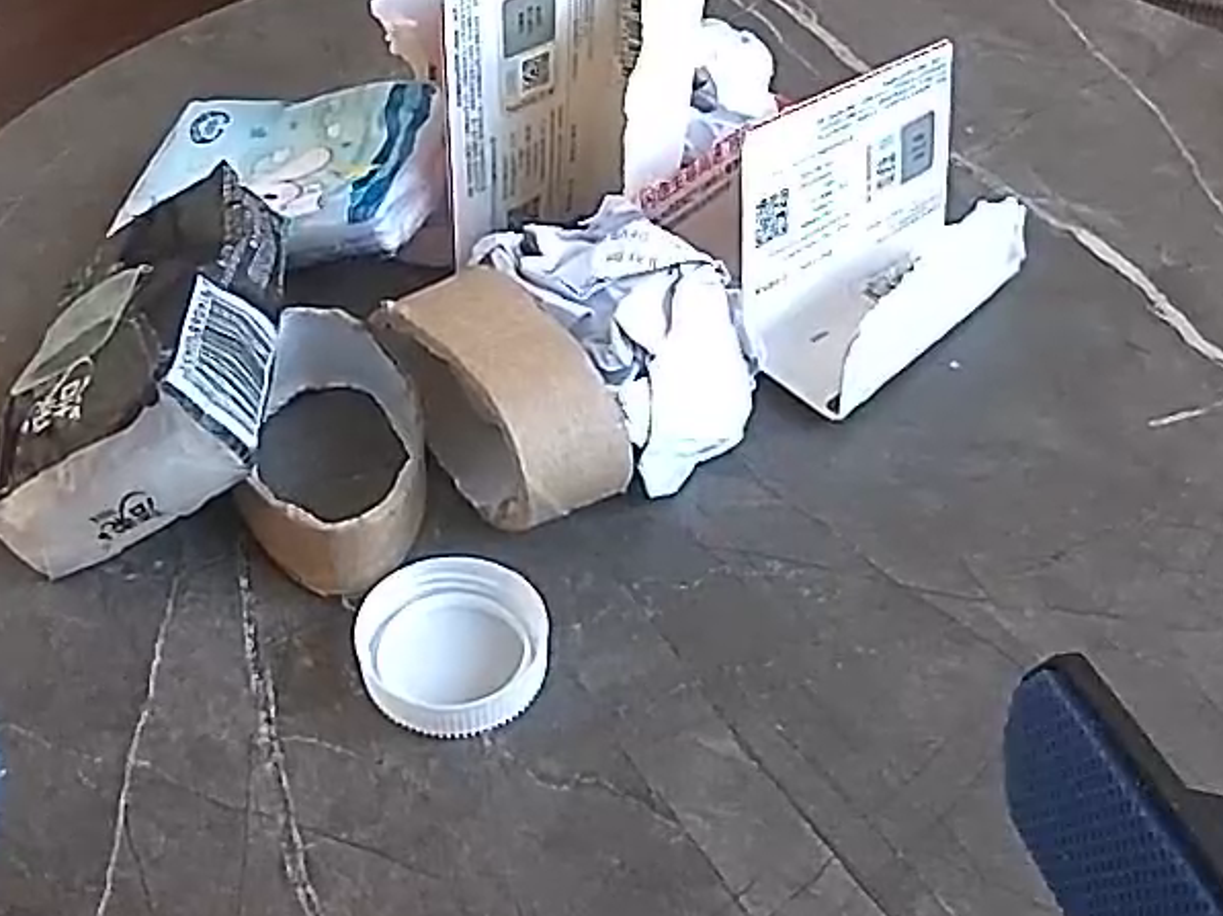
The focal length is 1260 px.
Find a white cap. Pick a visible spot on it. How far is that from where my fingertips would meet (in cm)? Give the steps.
Where the fingertips would meet: pixel (507, 659), depth: about 12.9 cm
White cap: pixel (447, 636), depth: about 20.5 cm
Ahead = object depth - fingertip depth = 20.5 - 12.9 = 7.6 cm
Right of the fingertips: about -0.9 cm
Down from the fingertips: about 1.7 cm
Straight-line distance = sqrt(ahead^2 + right^2 + down^2) = sqrt(7.6^2 + (-0.9)^2 + 1.7^2) = 7.8 cm
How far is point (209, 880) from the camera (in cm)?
17.2
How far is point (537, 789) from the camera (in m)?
0.184
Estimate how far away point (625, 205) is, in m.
0.247
